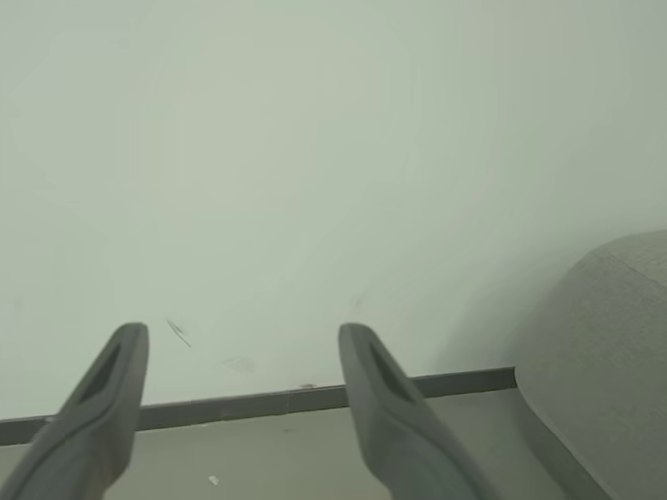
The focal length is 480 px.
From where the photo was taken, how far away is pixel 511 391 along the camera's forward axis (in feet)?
2.839

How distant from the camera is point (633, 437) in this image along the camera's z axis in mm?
511

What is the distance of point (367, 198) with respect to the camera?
62.0 cm

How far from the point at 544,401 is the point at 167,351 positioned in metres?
0.494

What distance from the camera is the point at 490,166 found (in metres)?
0.651

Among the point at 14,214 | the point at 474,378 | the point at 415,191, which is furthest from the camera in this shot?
the point at 474,378

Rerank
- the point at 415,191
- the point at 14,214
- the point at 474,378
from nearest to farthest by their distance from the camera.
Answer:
the point at 14,214 → the point at 415,191 → the point at 474,378

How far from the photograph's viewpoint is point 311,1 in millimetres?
501

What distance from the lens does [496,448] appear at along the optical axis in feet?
2.438

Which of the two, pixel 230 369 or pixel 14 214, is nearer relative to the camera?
pixel 14 214

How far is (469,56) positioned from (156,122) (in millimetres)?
348

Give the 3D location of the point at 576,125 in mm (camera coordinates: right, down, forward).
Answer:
(298, -152, 660)

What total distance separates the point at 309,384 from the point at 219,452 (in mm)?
173

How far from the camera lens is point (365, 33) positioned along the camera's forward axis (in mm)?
532

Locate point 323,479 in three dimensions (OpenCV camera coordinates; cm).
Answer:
(-1.0, 32.0, 64.6)

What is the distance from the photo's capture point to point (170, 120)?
0.508 m

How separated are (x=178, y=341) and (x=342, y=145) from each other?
333 mm

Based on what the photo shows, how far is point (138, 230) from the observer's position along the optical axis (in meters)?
0.549

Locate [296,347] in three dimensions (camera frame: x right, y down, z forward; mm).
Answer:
(-53, 143, 699)

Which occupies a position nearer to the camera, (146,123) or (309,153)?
(146,123)

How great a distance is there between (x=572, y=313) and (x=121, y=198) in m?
0.539

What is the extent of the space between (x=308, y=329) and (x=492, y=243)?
10.98 inches

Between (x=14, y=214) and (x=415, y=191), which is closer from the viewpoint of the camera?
(x=14, y=214)
